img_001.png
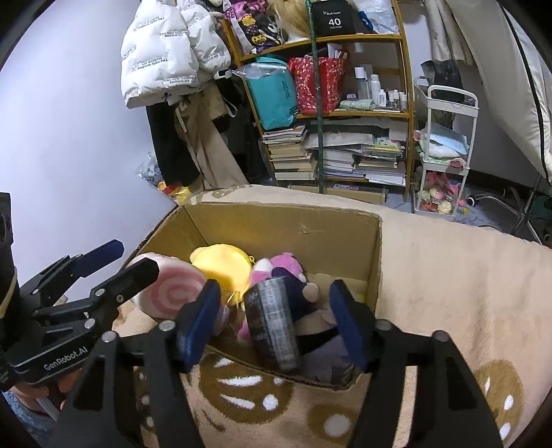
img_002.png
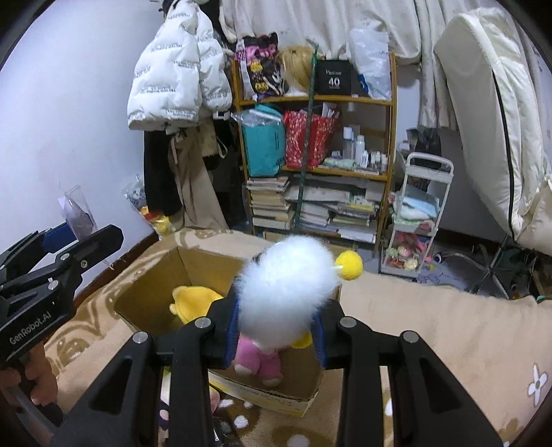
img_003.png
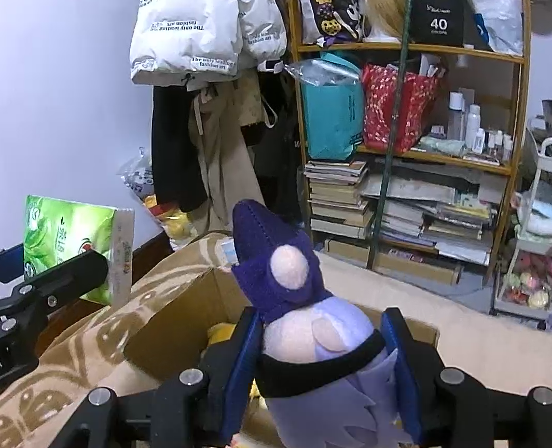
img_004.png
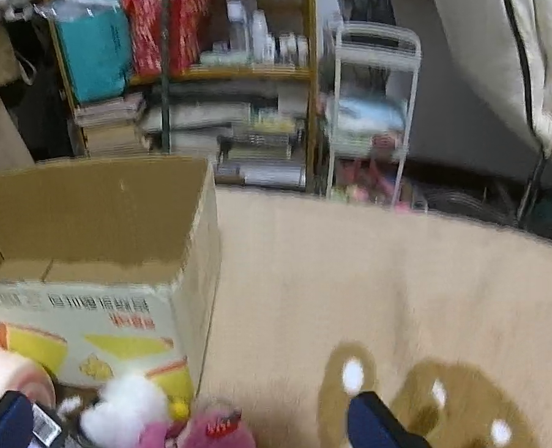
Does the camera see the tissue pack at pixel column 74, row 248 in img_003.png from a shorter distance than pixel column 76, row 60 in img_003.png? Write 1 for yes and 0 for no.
1

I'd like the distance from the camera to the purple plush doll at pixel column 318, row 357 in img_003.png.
around 9.7 cm

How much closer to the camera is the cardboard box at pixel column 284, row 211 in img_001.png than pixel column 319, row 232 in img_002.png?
83.0 cm

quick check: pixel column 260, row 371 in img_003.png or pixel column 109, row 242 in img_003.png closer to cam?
pixel column 260, row 371 in img_003.png

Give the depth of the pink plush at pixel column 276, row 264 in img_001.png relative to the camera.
around 22.5 cm

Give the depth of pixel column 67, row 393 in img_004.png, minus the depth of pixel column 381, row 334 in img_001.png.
15.9 cm

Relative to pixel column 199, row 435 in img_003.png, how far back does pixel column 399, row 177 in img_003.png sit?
around 90.3 cm

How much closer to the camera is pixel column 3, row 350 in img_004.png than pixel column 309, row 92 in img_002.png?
52.5 cm

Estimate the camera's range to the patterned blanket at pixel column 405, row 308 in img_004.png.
around 31.8 cm

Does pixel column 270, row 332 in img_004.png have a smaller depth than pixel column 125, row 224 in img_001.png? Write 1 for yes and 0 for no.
1

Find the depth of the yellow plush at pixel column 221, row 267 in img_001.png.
around 25.2 cm

